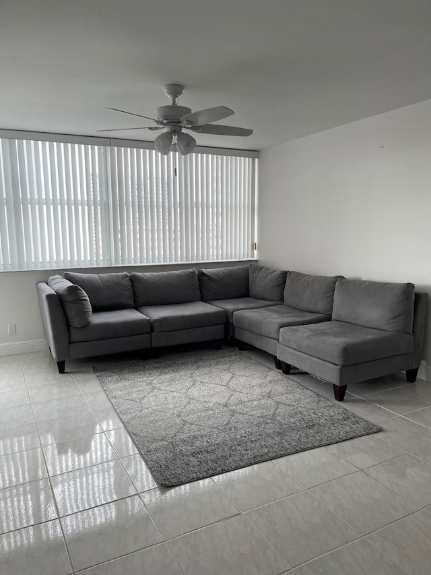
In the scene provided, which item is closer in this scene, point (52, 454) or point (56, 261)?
point (52, 454)

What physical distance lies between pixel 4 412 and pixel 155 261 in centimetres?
285

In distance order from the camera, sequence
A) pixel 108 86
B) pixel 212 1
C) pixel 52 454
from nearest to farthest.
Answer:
pixel 212 1
pixel 52 454
pixel 108 86

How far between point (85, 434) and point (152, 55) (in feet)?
8.36

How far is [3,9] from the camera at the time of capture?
6.91 feet

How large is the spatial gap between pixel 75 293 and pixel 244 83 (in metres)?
2.45

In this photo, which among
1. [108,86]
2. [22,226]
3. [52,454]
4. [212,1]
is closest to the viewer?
[212,1]

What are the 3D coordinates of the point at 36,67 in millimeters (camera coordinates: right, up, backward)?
(-1195, 1472, -2883)

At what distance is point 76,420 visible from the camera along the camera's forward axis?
323cm

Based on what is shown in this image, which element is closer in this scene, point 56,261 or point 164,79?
point 164,79

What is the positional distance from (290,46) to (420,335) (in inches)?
104

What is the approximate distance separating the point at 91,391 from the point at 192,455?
1.44 meters

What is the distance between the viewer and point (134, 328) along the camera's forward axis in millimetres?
4523

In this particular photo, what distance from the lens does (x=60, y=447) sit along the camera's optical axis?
2838 mm

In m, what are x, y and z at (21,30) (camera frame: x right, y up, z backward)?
(-1.05, 1.39, -2.34)

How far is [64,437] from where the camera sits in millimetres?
2973

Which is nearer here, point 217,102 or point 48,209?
point 217,102

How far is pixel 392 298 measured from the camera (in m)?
3.83

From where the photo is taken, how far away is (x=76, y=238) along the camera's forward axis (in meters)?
5.22

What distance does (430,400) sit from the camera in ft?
11.6

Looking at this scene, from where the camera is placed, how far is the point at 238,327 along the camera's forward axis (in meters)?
4.92

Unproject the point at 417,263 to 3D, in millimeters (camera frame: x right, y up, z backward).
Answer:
(1868, 218, -3980)

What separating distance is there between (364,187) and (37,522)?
13.3 ft
